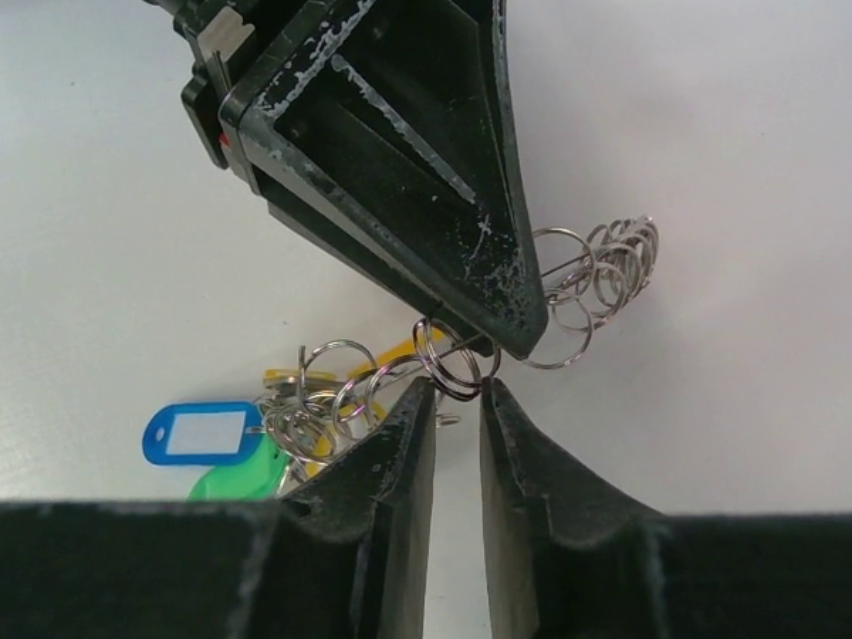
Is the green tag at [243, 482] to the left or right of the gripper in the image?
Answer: left
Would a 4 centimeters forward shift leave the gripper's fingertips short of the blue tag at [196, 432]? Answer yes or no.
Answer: No
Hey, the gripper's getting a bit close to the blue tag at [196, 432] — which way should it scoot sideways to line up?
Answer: left
